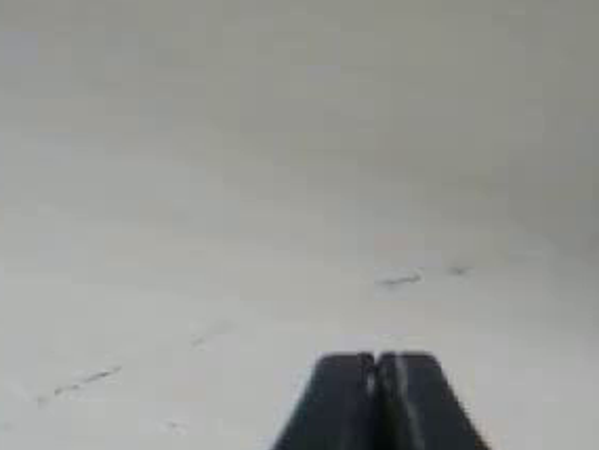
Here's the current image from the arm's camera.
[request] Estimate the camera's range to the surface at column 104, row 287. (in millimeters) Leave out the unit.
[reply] 368
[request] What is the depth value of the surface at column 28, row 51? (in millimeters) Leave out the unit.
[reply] 478
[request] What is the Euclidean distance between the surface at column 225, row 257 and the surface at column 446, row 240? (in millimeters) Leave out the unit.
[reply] 87
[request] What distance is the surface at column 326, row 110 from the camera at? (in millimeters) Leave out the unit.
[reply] 465
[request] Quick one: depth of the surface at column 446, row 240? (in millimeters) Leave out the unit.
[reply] 405
